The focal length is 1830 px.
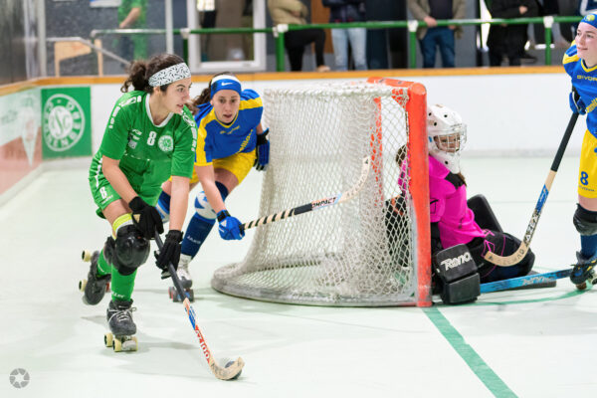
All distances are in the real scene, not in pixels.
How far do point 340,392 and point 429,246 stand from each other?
228cm

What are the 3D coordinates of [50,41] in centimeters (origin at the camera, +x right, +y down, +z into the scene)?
(-251, -160, 1850)

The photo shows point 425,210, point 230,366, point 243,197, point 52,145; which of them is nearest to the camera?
point 230,366

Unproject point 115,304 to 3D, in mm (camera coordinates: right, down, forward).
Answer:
(-730, 424, 7312)

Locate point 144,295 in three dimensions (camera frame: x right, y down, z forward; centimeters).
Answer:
(-76, 47, 902)

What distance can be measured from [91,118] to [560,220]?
704 centimetres

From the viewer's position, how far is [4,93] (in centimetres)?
1436

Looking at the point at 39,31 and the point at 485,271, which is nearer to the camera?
the point at 485,271

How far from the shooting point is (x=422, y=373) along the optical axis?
6480mm

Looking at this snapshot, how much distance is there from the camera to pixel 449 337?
734cm

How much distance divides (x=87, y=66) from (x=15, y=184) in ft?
11.7

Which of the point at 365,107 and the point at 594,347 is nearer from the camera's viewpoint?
the point at 594,347

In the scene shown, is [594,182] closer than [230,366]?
No

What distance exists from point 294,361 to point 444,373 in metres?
0.64

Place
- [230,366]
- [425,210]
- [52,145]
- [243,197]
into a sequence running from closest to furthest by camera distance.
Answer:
[230,366] < [425,210] < [243,197] < [52,145]

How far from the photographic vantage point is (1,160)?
46.2 ft

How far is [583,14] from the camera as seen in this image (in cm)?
1961

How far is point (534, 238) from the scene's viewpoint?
37.0ft

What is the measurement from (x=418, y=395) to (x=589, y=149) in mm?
2679

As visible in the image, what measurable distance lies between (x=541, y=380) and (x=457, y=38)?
14.9 metres

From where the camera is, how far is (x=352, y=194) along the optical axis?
8.12 meters

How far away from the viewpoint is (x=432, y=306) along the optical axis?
8312 millimetres

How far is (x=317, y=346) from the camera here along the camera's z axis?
283 inches
